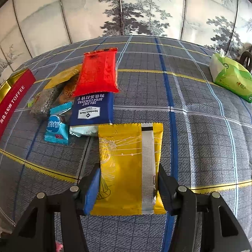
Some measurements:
(1) From this vantage point, how far off is the checked tablecloth seen at (x=207, y=135)? Give it in centimetres.
Solution: about 13.4 centimetres
(2) Compared with the red packet seen at (x=98, y=71), is the yellow snack packet seen at (x=127, y=166) closer to the camera? Yes or no?
Solution: yes
(3) How far does the dark seeded bar seen at (x=45, y=102) lie from the point of view of this shot? Give it in centimetres.
Solution: about 15.9 centimetres
(4) closer one? the spot at (x=83, y=163) / the spot at (x=118, y=184)
Solution: the spot at (x=118, y=184)
(5) Is the navy cracker pack seen at (x=93, y=112) less than 6 centimetres out from the lens? Yes or no?
Solution: no
(6) How far does the camera sit from the light-blue candy seen at (x=57, y=127)? Give it in centimetres.
Solution: about 13.6 centimetres
